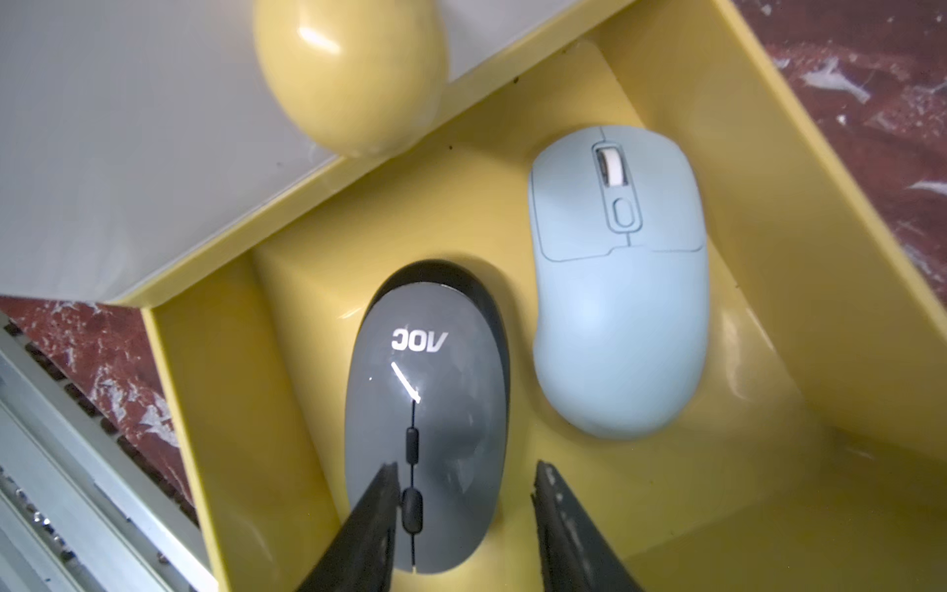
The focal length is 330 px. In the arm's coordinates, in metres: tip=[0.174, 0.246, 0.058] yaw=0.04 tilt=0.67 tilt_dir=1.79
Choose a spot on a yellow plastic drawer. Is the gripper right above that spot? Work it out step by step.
Yellow plastic drawer: at (751, 498)
Spot straight below the gripper: (472, 470)
Error right in the picture: about 0.102 m
Error up in the picture: about -0.015 m
Picture right, in the arm's axes = (cos(yaw), sin(yaw)) = (cos(0.04), sin(0.04)) = (0.999, 0.040)
Picture up, in the arm's axes = (-sin(yaw), cos(yaw)) = (-0.040, 0.999)
Move = error right * picture right + error up * picture up = 0.102 * (0.999, 0.040) + (-0.015) * (-0.040, 0.999) = (0.102, -0.011) m
Target = tip + move = (0.174, 0.246) + (0.102, -0.011) = (0.276, 0.235) m
Distance to move = sqrt(0.102^2 + (-0.011)^2) = 0.103 m
Lined up (within 0.02 m)? 0.103 >= 0.02, so no
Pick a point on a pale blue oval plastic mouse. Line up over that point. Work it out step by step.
Pale blue oval plastic mouse: at (616, 216)
Spot straight below the gripper: (472, 470)
Error right in the picture: about 0.049 m
Error up in the picture: about 0.076 m
Picture right, in the arm's axes = (cos(yaw), sin(yaw)) = (cos(0.04), sin(0.04)) = (0.999, 0.040)
Picture up, in the arm's axes = (-sin(yaw), cos(yaw)) = (-0.040, 0.999)
Move = error right * picture right + error up * picture up = 0.049 * (0.999, 0.040) + 0.076 * (-0.040, 0.999) = (0.046, 0.078) m
Target = tip + move = (0.174, 0.246) + (0.046, 0.078) = (0.220, 0.324) m
Distance to move = sqrt(0.046^2 + 0.078^2) = 0.091 m
Lined up to begin with (within 0.02 m)? 0.091 >= 0.02, so no
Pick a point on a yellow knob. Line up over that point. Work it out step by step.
Yellow knob: at (353, 58)
Spot straight below the gripper: (472, 470)
Error right in the picture: about -0.009 m
Error up in the picture: about 0.074 m
Picture right, in the arm's axes = (cos(yaw), sin(yaw)) = (cos(0.04), sin(0.04)) = (0.999, 0.040)
Picture up, in the arm's axes = (-sin(yaw), cos(yaw)) = (-0.040, 0.999)
Move = error right * picture right + error up * picture up = -0.009 * (0.999, 0.040) + 0.074 * (-0.040, 0.999) = (-0.012, 0.074) m
Target = tip + move = (0.174, 0.246) + (-0.012, 0.074) = (0.162, 0.320) m
Distance to move = sqrt((-0.012)^2 + 0.074^2) = 0.075 m
Lined up to begin with (within 0.02 m)? 0.075 >= 0.02, so no
